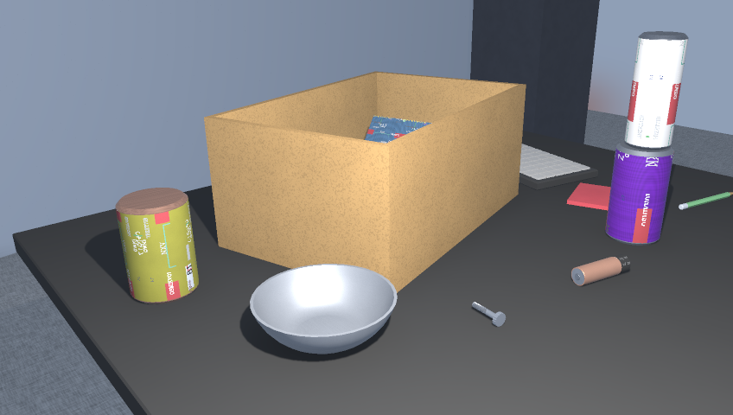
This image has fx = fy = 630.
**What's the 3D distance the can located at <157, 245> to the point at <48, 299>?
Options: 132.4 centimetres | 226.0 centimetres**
226.0 centimetres

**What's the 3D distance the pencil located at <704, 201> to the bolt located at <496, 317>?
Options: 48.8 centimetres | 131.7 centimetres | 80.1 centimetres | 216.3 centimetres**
48.8 centimetres

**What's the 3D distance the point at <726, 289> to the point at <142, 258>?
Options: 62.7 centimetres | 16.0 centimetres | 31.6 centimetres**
62.7 centimetres

